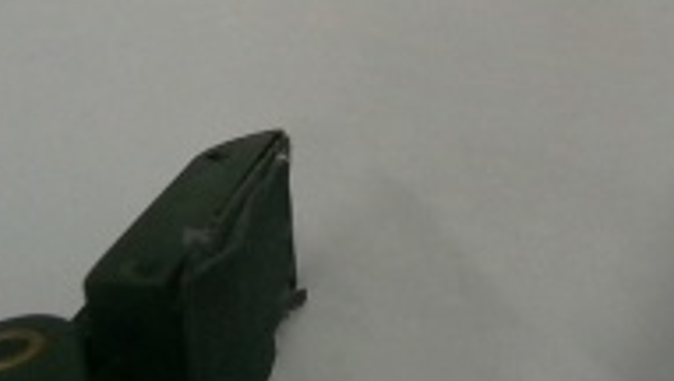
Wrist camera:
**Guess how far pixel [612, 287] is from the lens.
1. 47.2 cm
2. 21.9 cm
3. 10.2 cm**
3

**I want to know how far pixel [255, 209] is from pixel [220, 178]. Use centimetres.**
0.6 cm

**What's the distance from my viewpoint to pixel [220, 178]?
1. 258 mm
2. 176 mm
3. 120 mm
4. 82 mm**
4

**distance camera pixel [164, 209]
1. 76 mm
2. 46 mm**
1

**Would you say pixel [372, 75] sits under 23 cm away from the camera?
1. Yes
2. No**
1

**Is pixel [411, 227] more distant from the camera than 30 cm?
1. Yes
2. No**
2

